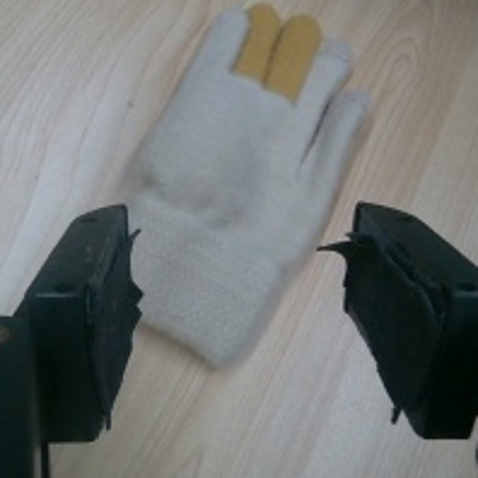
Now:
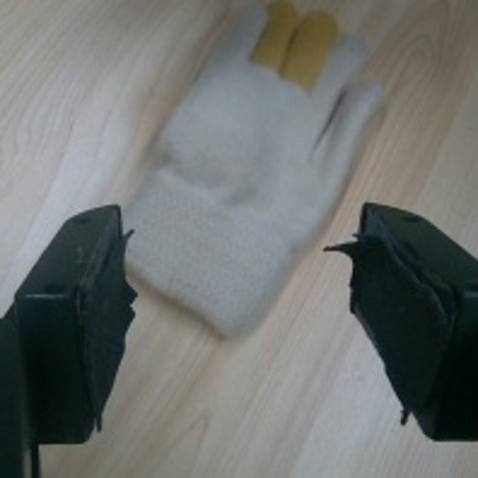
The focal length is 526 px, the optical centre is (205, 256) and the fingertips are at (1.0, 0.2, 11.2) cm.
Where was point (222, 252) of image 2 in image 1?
[210, 280]
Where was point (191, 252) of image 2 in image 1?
[178, 281]
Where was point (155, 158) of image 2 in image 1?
[136, 180]
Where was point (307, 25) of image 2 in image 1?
[289, 30]
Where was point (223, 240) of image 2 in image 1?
[210, 266]
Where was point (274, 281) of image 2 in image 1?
[264, 306]
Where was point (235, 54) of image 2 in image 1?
[216, 64]
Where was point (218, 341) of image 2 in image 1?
[208, 373]
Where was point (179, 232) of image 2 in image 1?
[165, 260]
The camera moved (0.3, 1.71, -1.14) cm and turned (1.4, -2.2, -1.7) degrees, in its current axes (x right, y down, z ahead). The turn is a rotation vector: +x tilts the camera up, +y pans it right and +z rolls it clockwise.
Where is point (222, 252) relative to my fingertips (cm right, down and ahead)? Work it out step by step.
In image 1: (210, 280)
Lens distortion: small
With the camera's turn undone = (210, 280) rotated by (-1.4, 2.2, 1.7) degrees = (229, 293)
Shift in y = 293 - 252 = 41 px
Pixels from centre = 293 - 256 = 37 px
Depth = (focal length * move down - pixels from centre * move ahead) / shift = (526 * 1.71 - 37 * (-1.14)) / 41 = (899.46 - (-42.18)) / 41 = 941.64 / 41 = 23.0 cm
Right of the camera = (x - centre x) * depth / focal length = (222 - 205) * 23.0 / 526 = 0.7 cm
Down from the camera = (y - centre y) * depth / focal length = (252 - 256) * 23.0 / 526 = -0.2 cm
From the fingertips = (right, down, depth) - fingertips = (0.7, -0.2, 23.0) - (1.0, 0.2, 11.2) = (-0.3, -0.4, 11.8) cm
If I closed now, would that point be between the fingertips? no
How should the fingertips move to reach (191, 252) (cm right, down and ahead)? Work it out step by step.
In image 1: (178, 281)
Lens distortion: small
With the camera's turn undone = (178, 281) rotated by (-1.4, 2.2, 1.7) degrees = (197, 293)
Shift in y = 293 - 252 = 41 px
Pixels from centre = 293 - 256 = 37 px
Depth = (focal length * move down - pixels from centre * move ahead) / shift = (526 * 1.71 - 37 * (-1.14)) / 41 = (899.46 - (-42.18)) / 41 = 941.64 / 41 = 23.0 cm
Right of the camera = (x - centre x) * depth / focal length = (191 - 205) * 23.0 / 526 = -0.6 cm
Down from the camera = (y - centre y) * depth / focal length = (252 - 256) * 23.0 / 526 = -0.2 cm
From the fingertips = (right, down, depth) - fingertips = (-0.6, -0.2, 23.0) - (1.0, 0.2, 11.2) = (-1.6, -0.4, 11.8) cm
If I closed now, would that point be between the fingertips? no
